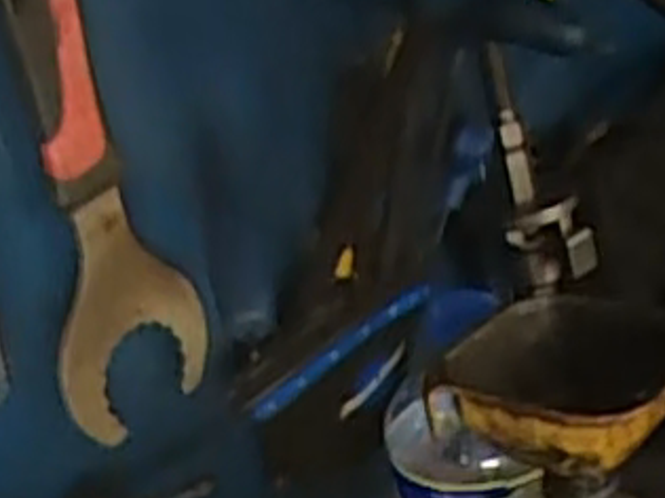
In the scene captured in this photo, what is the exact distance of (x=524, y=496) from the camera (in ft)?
1.866

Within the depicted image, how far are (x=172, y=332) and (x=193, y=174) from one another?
81 millimetres

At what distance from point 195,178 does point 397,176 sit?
95mm

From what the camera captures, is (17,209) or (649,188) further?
(649,188)

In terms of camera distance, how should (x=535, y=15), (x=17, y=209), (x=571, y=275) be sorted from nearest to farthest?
(x=17, y=209)
(x=535, y=15)
(x=571, y=275)

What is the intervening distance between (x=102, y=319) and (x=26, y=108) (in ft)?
0.306

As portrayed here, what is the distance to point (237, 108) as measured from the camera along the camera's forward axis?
59.7cm

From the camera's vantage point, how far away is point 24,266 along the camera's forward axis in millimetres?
534

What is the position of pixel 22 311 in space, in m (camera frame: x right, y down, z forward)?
(-0.120, 0.024, 0.532)

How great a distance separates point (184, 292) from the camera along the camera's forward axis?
22.92 inches

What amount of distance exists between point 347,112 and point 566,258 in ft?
0.675

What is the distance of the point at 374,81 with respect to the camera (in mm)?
578

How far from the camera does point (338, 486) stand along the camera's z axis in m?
0.689

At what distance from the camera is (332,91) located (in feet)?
1.915

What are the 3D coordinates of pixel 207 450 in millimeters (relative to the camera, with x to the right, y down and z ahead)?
(-57, 93, 626)

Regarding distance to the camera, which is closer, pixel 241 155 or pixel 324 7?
pixel 324 7

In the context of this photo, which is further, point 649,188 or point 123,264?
point 649,188

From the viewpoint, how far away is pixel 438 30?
54.3 cm

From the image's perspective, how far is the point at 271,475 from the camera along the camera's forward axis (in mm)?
663

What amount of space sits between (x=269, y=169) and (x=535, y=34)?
136 millimetres

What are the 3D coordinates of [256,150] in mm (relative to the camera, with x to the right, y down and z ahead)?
(-34, -45, 616)

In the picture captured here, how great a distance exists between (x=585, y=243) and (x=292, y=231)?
0.173 m

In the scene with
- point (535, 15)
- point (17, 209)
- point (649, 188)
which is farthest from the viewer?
point (649, 188)
